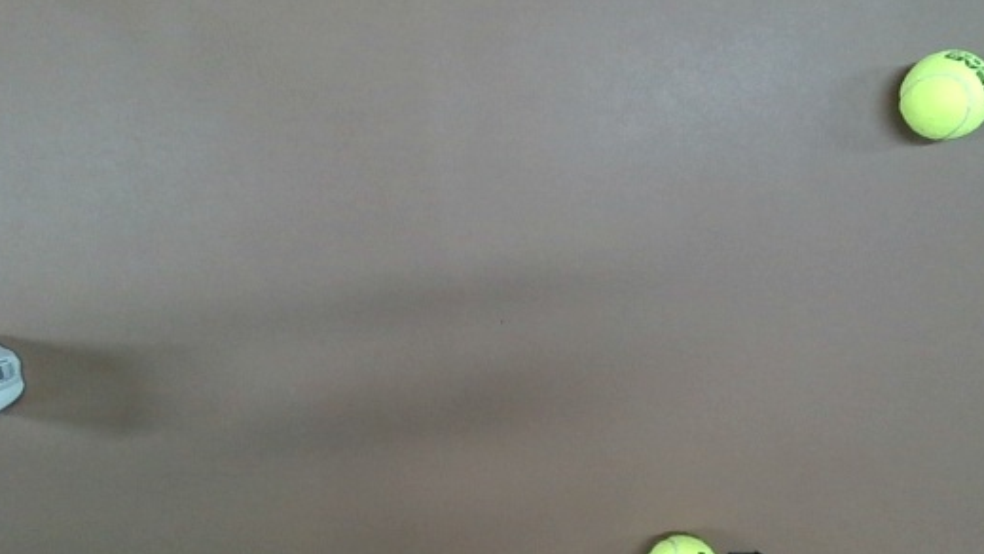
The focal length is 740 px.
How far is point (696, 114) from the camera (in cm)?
60.6
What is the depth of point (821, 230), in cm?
61.9
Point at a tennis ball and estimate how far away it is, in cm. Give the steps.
Location: (948, 92)
Endpoints: (929, 58), (967, 134)
Apparent span = √((967 - 929)² + (134 - 58)²) = 85 px
Real span ≈ 6.5 cm
Distance = focal length × real span / apparent span = 740 × 6.5 / 85 = 56.6 cm
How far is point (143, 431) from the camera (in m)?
0.682
